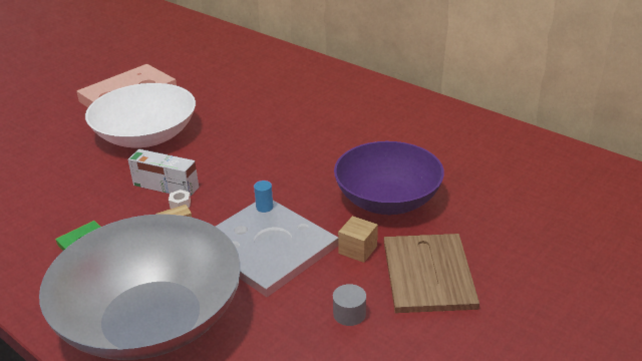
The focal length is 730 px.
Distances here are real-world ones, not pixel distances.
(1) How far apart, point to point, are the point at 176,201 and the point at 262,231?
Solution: 5 inches
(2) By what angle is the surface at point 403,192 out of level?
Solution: 1 deg
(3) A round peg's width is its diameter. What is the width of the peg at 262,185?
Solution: 1 inch
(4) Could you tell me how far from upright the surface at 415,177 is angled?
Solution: 49 deg
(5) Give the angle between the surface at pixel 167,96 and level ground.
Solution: 57 deg
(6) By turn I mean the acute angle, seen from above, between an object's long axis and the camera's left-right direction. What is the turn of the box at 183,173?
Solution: 22 deg
